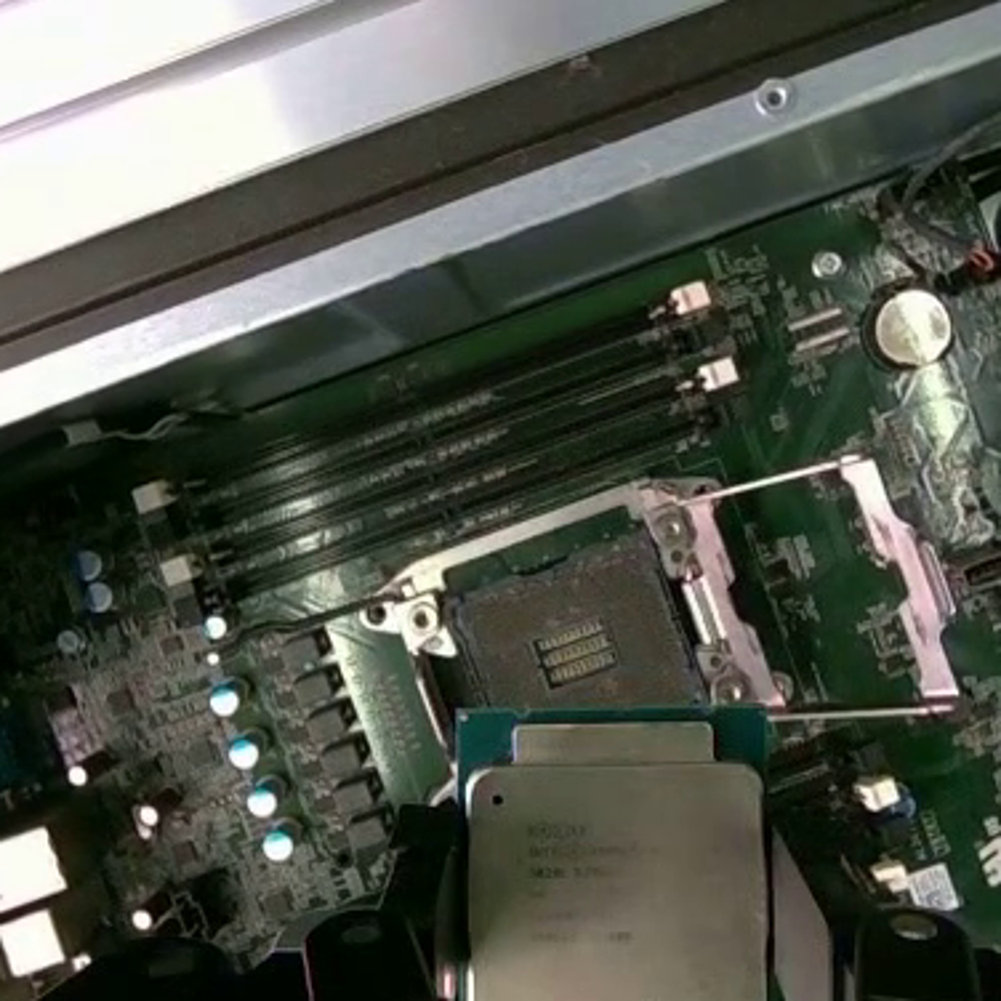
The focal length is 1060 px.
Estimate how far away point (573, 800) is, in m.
0.146
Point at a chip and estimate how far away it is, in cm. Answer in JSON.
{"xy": [581, 632], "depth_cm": 28.2}
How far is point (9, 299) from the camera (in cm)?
13.6
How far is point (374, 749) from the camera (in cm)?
28.5
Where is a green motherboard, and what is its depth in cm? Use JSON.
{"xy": [243, 541], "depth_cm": 28.4}
